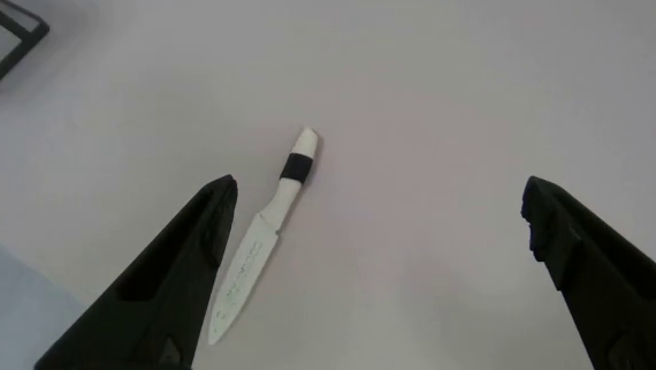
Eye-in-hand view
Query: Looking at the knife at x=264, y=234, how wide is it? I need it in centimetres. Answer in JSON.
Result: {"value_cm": 2.7}
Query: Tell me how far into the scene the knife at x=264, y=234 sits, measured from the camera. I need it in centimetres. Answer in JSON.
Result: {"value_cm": 32.1}
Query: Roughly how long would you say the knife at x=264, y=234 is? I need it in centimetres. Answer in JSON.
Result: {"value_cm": 19.4}
